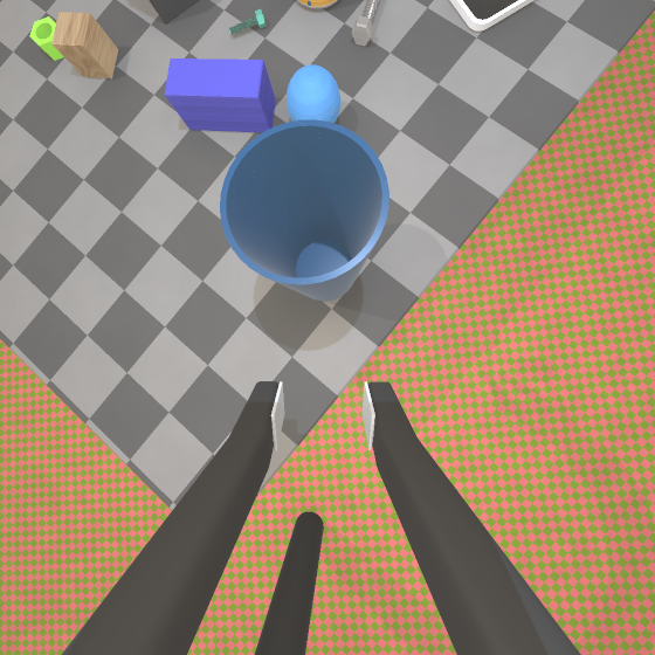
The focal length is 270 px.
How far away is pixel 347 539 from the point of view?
831 mm

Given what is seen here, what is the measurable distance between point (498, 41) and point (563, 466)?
1.025 meters

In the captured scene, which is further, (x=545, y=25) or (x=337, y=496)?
(x=337, y=496)

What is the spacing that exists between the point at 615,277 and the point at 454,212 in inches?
38.76

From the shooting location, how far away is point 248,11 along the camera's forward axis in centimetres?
24.9

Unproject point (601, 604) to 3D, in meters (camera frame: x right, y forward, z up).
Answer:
(0.775, 0.762, -0.781)

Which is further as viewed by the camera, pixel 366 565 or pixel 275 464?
pixel 366 565

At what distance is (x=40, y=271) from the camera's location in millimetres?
247

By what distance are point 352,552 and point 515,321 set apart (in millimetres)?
872

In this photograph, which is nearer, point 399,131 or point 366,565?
point 399,131

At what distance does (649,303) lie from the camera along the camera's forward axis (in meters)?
0.810

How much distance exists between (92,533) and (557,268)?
1.733 meters

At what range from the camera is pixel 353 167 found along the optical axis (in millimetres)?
134

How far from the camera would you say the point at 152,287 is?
0.778ft

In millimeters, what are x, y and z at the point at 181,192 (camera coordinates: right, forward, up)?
(-130, 241, 121)

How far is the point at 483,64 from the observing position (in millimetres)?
227

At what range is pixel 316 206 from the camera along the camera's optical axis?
179 millimetres
